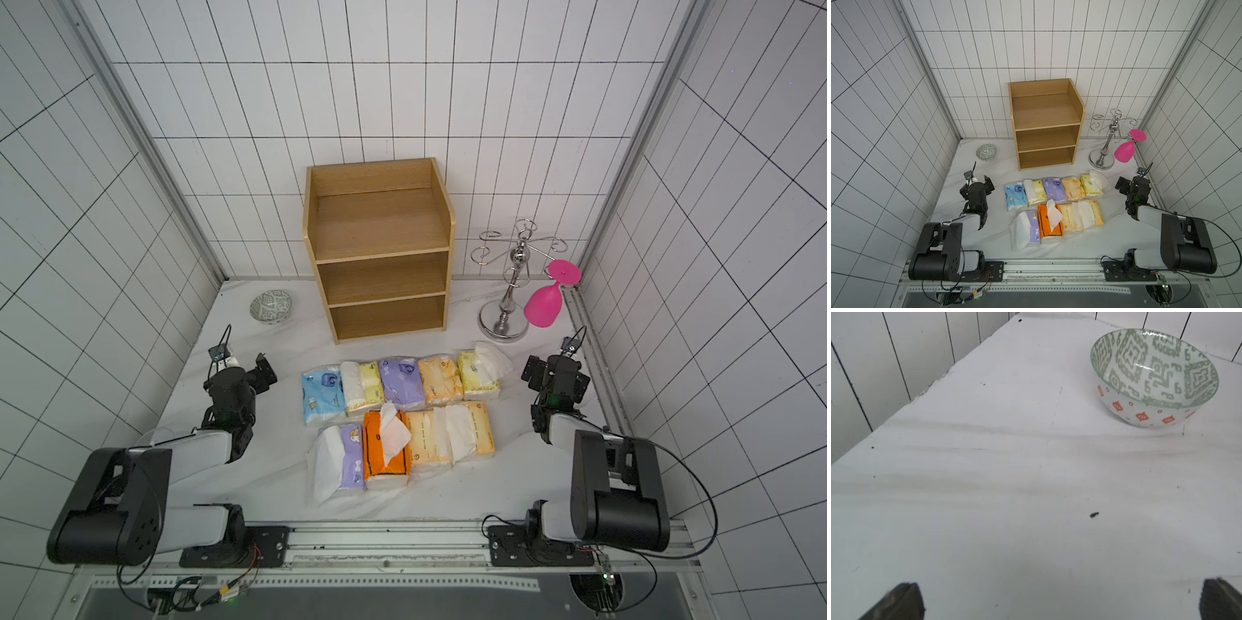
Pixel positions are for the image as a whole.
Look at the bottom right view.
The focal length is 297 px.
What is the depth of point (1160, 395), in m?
0.308
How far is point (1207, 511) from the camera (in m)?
0.237
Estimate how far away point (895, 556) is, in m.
0.196
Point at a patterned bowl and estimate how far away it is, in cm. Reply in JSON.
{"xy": [1156, 382], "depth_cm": 31.5}
